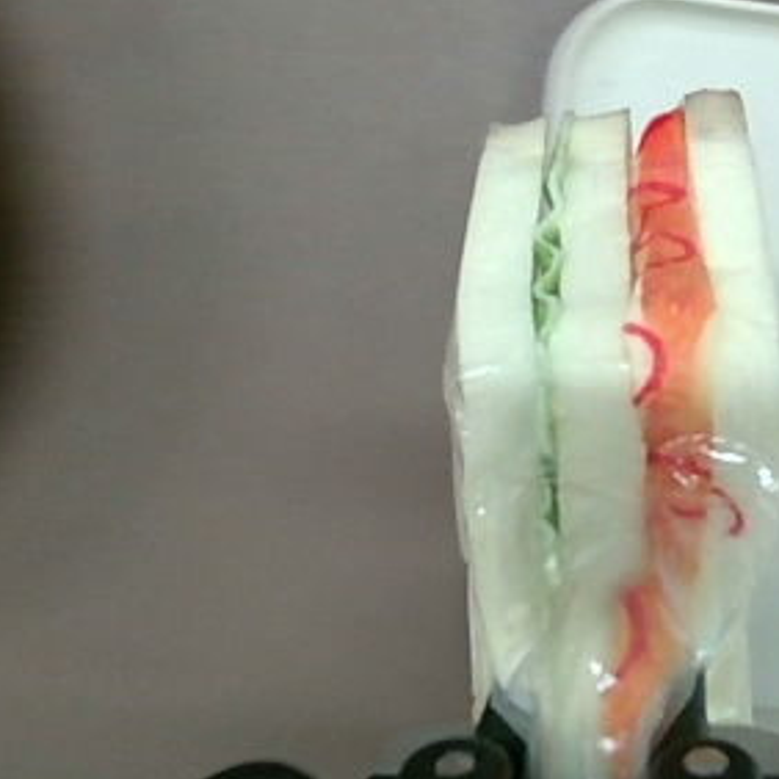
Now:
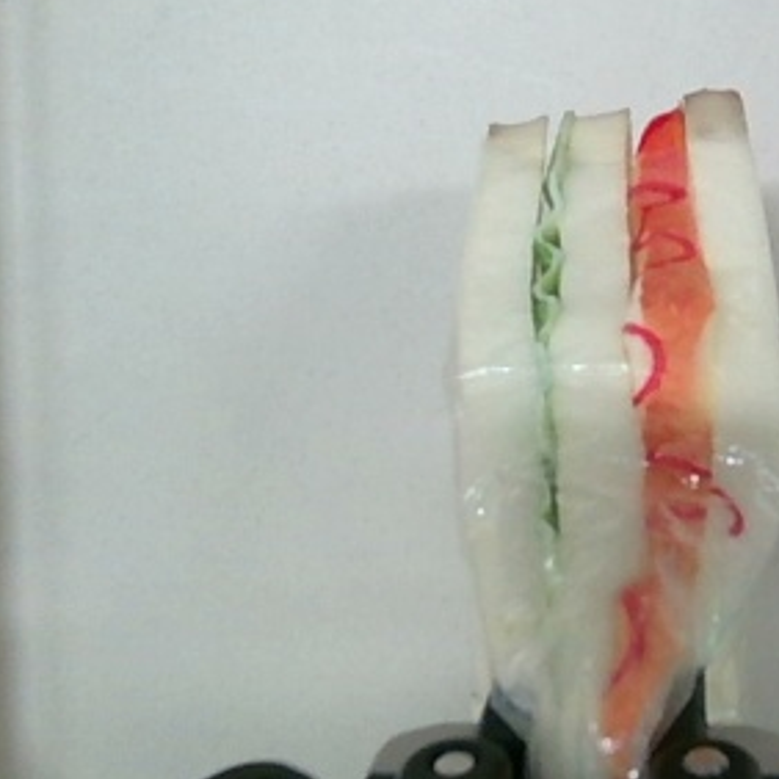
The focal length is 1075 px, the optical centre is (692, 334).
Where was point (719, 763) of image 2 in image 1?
on the gripper
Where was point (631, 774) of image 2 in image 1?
moved
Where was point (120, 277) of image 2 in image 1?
hidden
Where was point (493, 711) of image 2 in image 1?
on the gripper
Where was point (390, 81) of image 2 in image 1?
out of view
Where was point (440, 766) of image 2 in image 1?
on the gripper
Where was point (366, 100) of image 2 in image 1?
out of view
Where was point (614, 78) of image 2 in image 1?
out of view
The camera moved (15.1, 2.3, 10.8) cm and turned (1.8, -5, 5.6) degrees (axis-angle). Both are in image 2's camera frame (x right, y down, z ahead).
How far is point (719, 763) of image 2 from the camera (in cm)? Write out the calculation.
In image 1: it moves with the camera, so can't triangulate
Estimated depth ~ 11.6 cm
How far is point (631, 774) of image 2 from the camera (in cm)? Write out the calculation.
In image 1: it moved, so can't triangulate
Estimated depth ~ 11.6 cm
